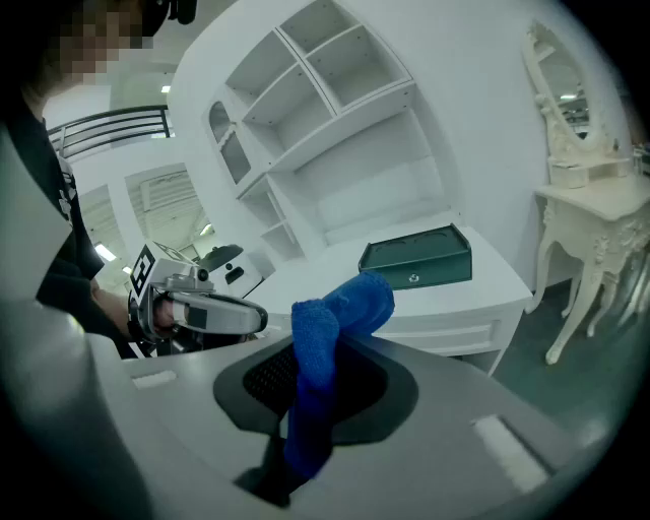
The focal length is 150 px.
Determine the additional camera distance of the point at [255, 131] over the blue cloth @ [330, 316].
Just about 53.6 cm.

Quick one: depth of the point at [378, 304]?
Roughly 10.3 cm.

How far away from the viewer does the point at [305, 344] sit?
About 7.7 cm.

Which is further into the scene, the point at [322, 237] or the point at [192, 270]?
The more distant is the point at [322, 237].

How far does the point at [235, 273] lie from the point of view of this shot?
Around 109.6 cm.

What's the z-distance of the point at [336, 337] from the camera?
Around 8.6 cm.

